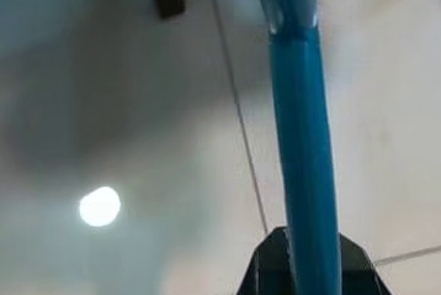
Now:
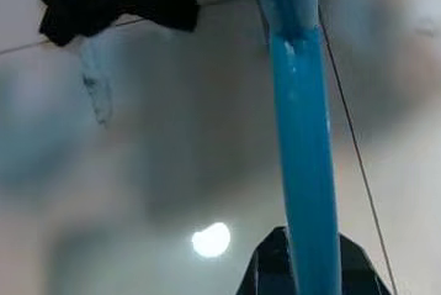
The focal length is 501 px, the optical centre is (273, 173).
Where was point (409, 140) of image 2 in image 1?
hidden
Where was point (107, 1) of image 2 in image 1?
out of view
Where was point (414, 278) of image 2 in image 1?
hidden
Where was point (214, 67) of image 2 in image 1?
[94, 19]
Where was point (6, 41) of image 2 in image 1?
out of view
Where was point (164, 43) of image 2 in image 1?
out of view
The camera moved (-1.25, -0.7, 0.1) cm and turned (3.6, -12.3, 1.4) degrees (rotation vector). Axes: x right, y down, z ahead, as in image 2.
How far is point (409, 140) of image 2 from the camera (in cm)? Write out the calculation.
Match in image 1: hidden, so can't triangulate
Depth by eye ≈ 77.3 cm
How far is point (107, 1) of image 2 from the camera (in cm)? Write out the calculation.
Match in image 1: out of view, so can't triangulate
Depth by eye ≈ 87.4 cm
